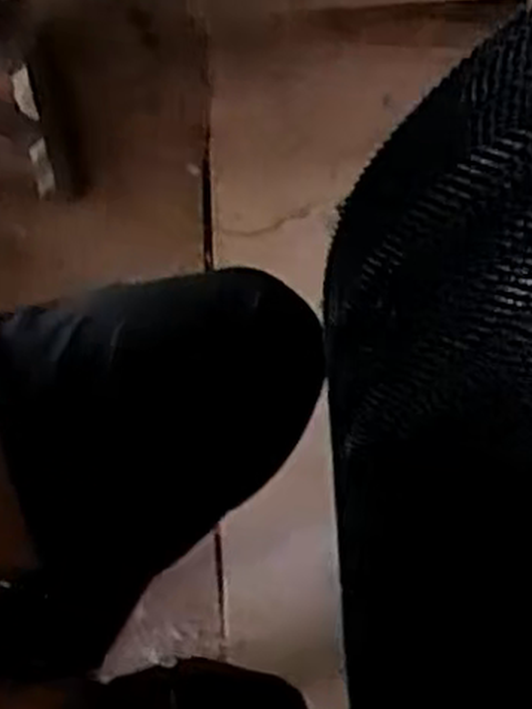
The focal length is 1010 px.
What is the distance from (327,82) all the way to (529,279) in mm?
775

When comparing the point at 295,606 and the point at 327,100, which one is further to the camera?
the point at 327,100

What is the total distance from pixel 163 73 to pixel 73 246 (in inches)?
9.40

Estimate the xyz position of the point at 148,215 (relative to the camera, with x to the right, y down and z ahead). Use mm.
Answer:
(-140, -168, 1197)

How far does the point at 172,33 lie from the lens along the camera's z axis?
4.227 feet

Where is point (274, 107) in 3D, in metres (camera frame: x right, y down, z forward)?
(0.011, -0.319, 1.295)

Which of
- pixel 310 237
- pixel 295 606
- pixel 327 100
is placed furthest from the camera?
pixel 327 100

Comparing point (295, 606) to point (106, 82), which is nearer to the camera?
point (295, 606)

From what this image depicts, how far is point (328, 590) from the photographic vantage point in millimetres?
1010

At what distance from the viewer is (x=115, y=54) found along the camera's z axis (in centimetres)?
123.4

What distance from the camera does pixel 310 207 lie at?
1.146 meters

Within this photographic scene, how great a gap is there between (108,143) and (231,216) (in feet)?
0.645

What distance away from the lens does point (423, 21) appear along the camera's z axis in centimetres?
121.2

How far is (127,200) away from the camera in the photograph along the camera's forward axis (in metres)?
1.208

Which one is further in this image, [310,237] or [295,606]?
[310,237]

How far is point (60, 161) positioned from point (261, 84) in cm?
27.5

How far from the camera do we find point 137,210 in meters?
1.203

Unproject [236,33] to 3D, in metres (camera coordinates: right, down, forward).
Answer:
(-0.038, -0.405, 1.260)

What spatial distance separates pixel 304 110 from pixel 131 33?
0.256 meters

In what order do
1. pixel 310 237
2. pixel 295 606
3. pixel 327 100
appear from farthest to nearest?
pixel 327 100 → pixel 310 237 → pixel 295 606

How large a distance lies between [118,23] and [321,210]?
424 mm

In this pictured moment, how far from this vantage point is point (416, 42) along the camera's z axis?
1.233 m

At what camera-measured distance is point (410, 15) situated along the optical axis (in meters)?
1.205
